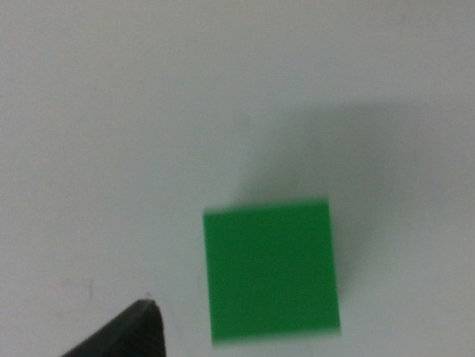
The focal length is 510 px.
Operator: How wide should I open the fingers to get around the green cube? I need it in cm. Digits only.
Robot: 4.7
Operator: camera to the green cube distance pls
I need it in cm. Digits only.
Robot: 19.0
